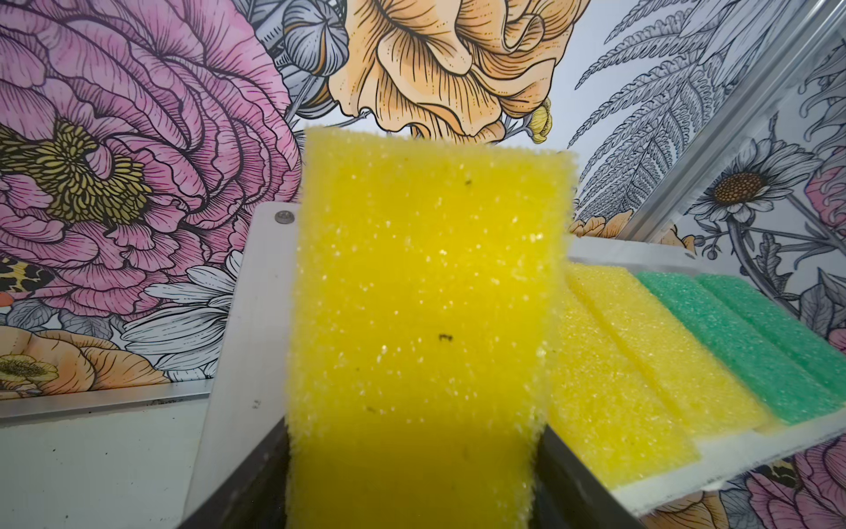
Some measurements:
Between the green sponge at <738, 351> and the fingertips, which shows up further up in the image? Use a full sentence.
In the image, the green sponge at <738, 351> appears further up.

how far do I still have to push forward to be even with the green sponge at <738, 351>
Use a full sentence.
Moving straight along its axis, the tool tip reaches the level of the green sponge at <738, 351> after 9.8 cm.

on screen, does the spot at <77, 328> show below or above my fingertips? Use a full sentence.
The spot at <77, 328> appears above the fingertips in the image.

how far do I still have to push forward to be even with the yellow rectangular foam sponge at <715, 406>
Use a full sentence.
Moving straight along its axis, the tool tip reaches the level of the yellow rectangular foam sponge at <715, 406> after 4.9 cm.

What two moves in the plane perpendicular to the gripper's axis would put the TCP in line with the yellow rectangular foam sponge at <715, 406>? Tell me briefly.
Shift 16.7 cm right and 5.6 cm down.

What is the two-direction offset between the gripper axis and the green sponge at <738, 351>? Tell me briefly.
Move 23.3 cm right and 6.5 cm down.

